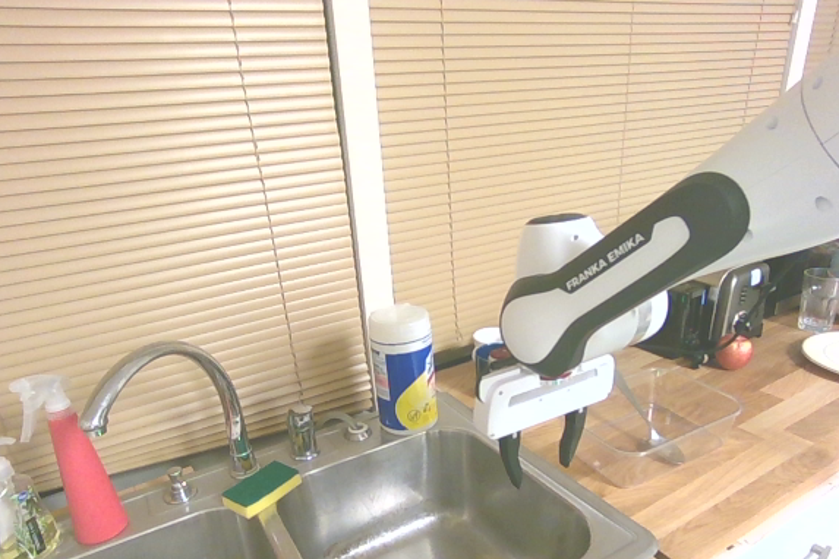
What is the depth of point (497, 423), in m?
0.70
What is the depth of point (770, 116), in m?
0.40
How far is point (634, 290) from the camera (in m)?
0.46
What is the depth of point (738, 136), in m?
0.42
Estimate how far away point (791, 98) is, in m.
0.39
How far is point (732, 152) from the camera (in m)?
0.41
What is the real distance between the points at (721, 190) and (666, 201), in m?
0.04
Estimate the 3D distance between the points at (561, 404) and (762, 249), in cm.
35.7
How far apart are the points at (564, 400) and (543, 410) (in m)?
0.03
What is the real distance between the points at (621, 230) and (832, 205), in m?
0.14
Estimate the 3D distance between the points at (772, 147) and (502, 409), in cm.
39.2
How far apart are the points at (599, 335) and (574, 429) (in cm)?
26.6
